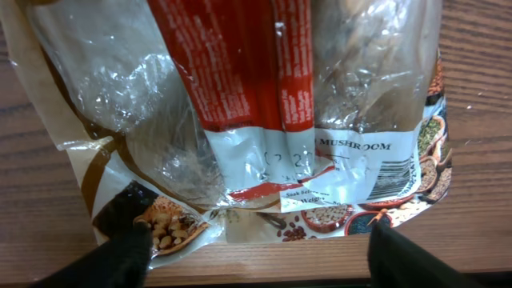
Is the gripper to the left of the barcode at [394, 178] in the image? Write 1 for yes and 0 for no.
1
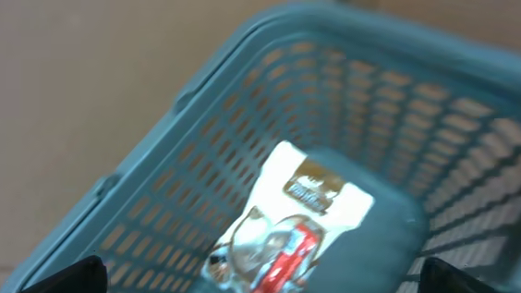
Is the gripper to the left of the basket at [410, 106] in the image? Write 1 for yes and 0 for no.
1
